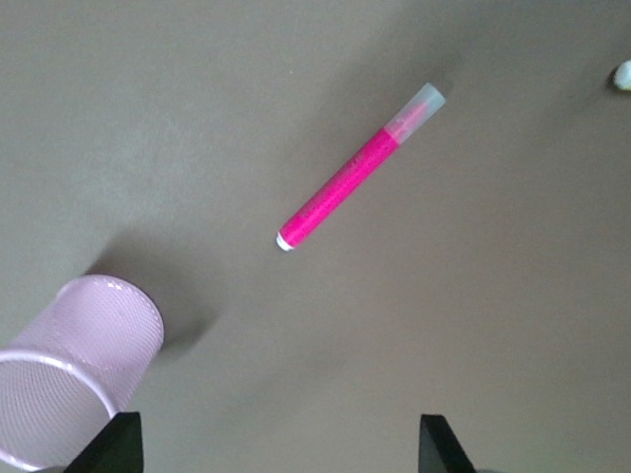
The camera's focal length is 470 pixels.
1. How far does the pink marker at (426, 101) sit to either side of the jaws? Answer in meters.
Probably 0.077 meters right.
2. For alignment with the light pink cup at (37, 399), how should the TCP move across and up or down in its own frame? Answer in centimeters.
Shift 17.2 centimeters left and 4.0 centimeters down.
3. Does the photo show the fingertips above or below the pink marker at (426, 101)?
In the photo, the fingertips are below the pink marker at (426, 101).
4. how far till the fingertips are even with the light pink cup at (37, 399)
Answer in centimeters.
Estimated 14.4 centimeters.
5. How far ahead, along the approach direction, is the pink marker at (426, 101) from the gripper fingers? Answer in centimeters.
Still 12.1 centimeters.
